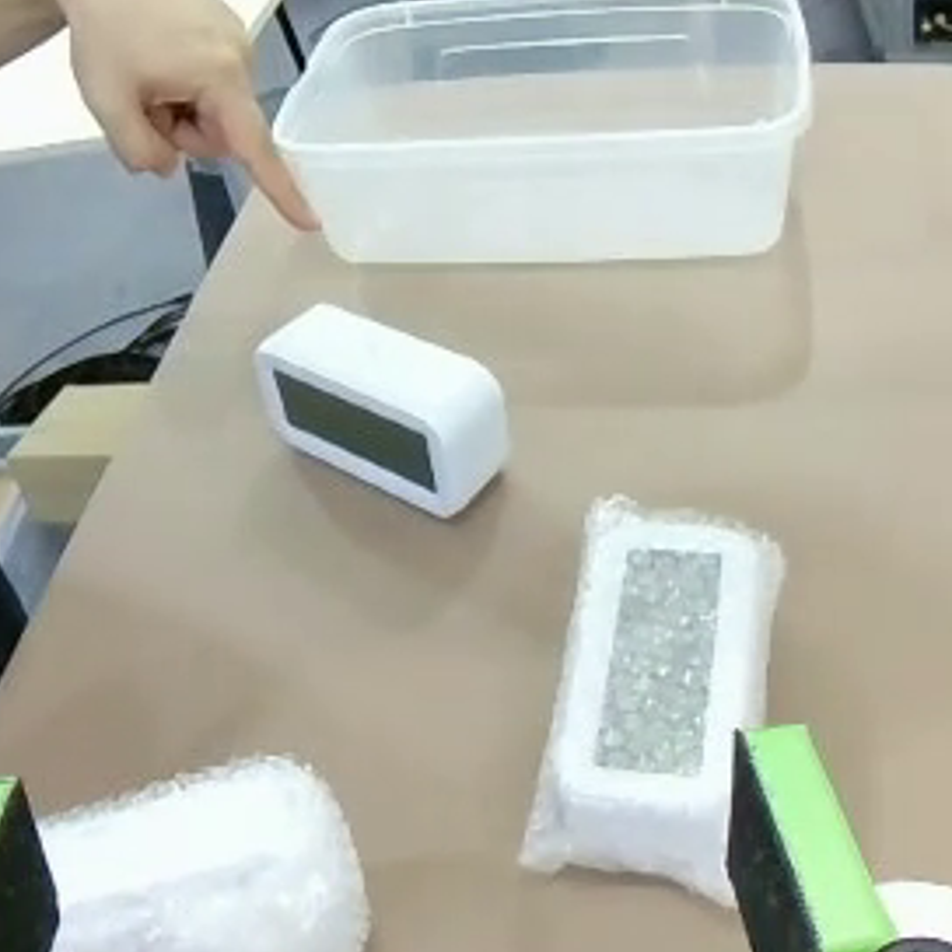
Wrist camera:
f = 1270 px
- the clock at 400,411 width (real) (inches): 3.2
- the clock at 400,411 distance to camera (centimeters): 60.8
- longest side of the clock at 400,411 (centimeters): 14.0
